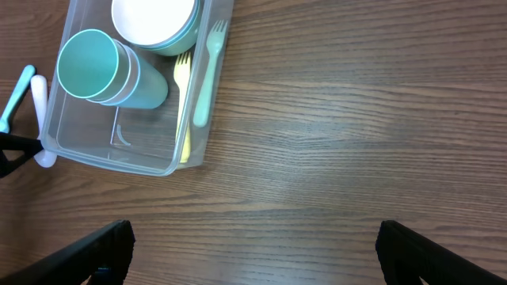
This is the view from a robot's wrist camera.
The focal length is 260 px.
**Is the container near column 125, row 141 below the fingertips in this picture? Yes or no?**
no

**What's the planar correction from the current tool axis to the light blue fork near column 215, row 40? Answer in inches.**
left 1.8 in, then up 2.1 in

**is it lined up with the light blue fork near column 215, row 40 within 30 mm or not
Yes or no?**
no

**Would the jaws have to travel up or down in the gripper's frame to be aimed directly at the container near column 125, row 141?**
down

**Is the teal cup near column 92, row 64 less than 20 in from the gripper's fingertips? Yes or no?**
yes

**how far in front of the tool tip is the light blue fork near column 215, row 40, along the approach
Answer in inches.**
10.4 in

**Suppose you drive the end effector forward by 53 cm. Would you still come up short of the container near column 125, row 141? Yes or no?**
no

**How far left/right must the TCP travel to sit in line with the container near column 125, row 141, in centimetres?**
left 19.6 cm

